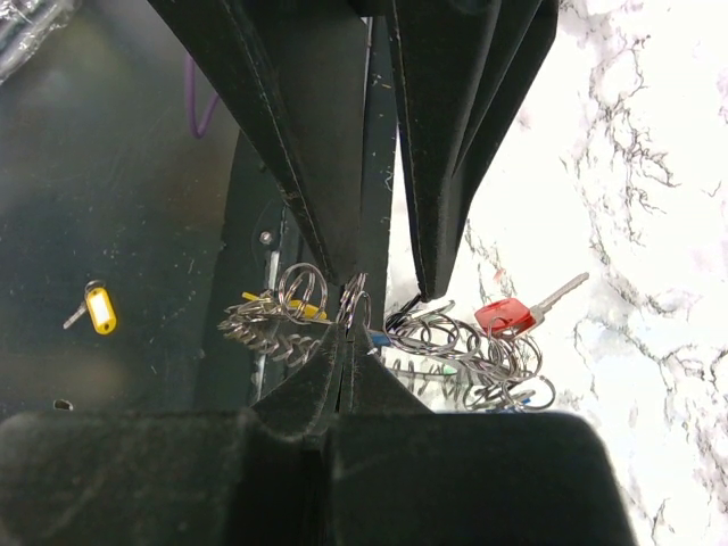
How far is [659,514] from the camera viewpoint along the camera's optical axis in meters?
0.289

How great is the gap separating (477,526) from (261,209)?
0.418m

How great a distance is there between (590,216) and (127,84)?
20.41 inches

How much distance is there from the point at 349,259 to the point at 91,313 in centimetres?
39.9

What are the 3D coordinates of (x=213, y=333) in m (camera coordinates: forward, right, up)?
(0.398, -0.137, -0.052)

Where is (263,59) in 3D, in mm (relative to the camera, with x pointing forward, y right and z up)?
(85, -20, 42)

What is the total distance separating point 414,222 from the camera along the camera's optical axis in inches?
4.06

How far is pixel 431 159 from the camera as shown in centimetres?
8.9

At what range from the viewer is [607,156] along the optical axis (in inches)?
14.43

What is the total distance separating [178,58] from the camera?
0.512m

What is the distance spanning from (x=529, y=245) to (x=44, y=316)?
46.9 cm

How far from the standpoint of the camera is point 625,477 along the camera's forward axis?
0.299 metres

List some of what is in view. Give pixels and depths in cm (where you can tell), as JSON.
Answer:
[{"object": "red key", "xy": [506, 314]}, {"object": "loose yellow-tagged key", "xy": [101, 308], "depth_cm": 43.0}]

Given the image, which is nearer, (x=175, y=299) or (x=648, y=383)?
(x=648, y=383)

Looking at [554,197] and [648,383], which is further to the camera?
[554,197]

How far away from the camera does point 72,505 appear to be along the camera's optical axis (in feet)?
0.099

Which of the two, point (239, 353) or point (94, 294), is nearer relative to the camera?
point (239, 353)

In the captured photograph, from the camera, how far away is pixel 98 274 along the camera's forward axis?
1.465ft
